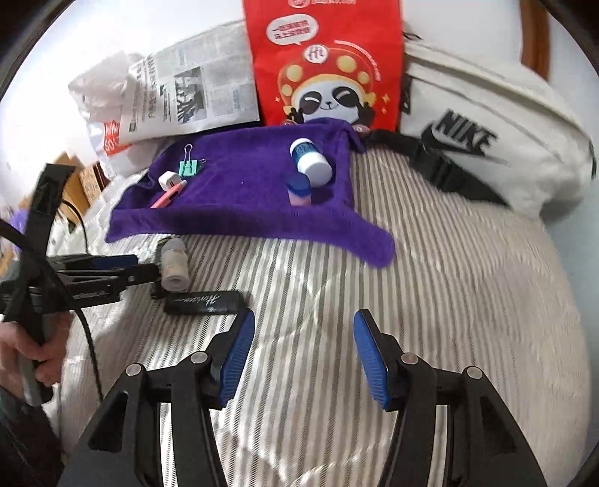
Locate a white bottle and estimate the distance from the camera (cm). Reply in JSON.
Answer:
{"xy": [174, 264], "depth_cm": 19.2}

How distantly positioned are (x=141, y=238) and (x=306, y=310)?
0.25 meters

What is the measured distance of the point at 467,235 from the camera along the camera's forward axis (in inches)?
8.13

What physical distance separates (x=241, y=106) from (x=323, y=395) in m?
0.41

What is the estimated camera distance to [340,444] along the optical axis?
4.42 inches

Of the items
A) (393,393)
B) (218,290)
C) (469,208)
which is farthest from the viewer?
(469,208)

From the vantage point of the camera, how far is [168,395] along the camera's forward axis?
61mm

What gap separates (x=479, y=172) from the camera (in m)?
0.23

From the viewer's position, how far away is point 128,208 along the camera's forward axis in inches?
10.51

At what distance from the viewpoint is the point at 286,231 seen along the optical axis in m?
0.22

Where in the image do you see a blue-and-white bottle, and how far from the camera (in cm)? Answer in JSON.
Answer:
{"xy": [311, 161], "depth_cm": 24.2}

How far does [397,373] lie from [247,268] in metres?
0.17

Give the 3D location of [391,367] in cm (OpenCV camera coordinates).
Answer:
(3.1, 4.1, 7.2)

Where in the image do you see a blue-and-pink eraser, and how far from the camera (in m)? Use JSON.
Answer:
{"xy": [298, 191], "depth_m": 0.217}

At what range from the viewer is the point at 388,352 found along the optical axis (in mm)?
80

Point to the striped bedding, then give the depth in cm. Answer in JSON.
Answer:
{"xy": [449, 300], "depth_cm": 16.7}

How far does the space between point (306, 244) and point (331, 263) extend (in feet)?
0.11

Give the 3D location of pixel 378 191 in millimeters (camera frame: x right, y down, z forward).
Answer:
(89, -76, 260)

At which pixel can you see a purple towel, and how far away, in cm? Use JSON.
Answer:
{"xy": [243, 210], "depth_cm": 20.6}

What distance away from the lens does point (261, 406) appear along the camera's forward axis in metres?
0.13

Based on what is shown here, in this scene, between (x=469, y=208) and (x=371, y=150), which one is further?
(x=371, y=150)

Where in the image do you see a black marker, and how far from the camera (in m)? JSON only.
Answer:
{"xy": [204, 302], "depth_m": 0.179}

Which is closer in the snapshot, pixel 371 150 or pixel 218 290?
pixel 218 290
